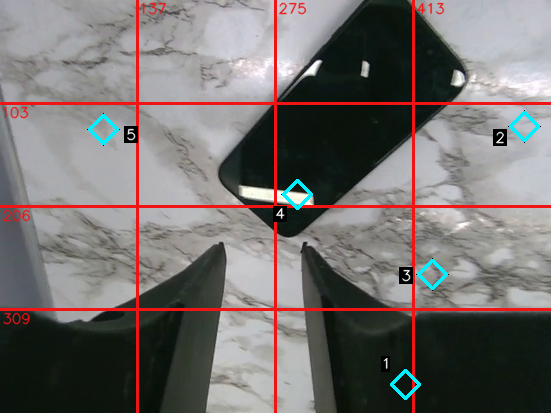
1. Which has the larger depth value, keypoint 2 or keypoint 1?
Keypoint 2
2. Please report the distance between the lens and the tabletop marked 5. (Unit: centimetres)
~22.6 centimeters
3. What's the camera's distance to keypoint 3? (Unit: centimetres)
~24.0 centimeters
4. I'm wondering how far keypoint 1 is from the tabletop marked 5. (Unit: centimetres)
~24.0 centimeters
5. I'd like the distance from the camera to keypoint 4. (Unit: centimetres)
~22.0 centimeters
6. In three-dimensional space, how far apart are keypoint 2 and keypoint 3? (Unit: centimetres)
~11.0 centimeters
